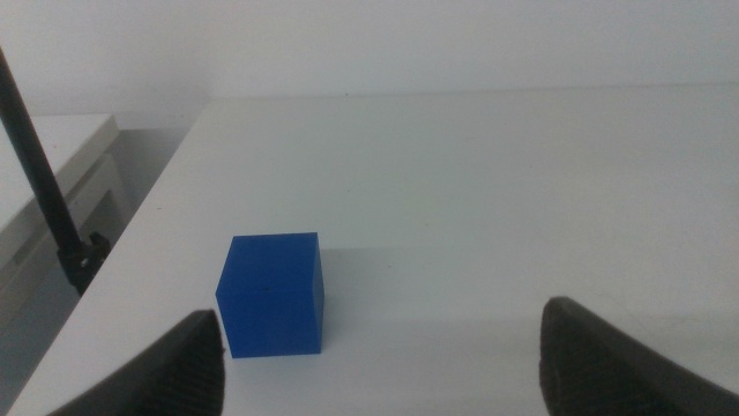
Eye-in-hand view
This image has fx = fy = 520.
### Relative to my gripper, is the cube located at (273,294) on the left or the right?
left

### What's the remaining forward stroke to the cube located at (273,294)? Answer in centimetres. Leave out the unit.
13.5

